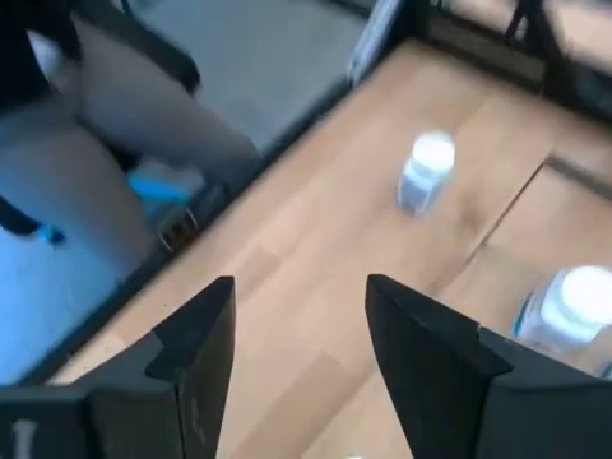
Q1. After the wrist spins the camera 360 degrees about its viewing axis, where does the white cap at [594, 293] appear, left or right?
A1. Right.

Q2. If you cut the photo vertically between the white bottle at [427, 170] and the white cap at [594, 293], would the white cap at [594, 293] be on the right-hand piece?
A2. Yes.

